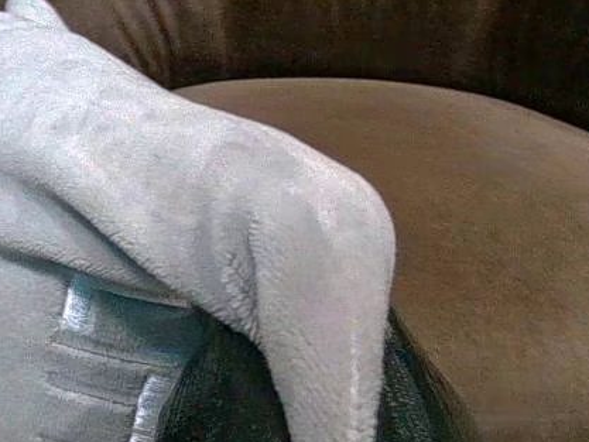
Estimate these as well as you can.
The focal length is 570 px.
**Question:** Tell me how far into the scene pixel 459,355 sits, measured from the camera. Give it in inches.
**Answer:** Its depth is about 13.0in.

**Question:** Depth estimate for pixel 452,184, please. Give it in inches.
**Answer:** Somewhere near 17.4in.

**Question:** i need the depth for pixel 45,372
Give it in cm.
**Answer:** Estimated at 9.9cm.

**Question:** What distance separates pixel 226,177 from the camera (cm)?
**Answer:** Its depth is about 7.2cm.

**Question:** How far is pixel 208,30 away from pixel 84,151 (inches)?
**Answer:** It comes to 25.5in.

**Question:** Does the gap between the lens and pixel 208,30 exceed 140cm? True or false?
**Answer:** false

